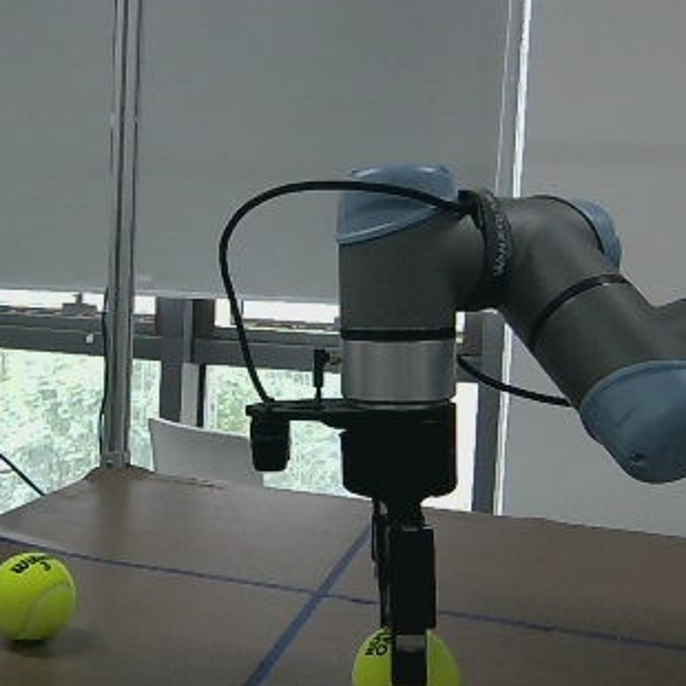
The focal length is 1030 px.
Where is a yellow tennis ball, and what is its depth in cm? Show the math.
Pixel: (29, 598)
Endpoints: (30, 552), (30, 640)
Size in the image = 640 − 552 = 88 px
Actual size ≈ 6.6 cm
Distance = focal length × actual size ÷ size in the image = 1030 × 6.6 ÷ 88 = 77.2 cm
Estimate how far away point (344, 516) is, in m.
1.225
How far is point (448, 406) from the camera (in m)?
0.638
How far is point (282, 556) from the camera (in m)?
1.051
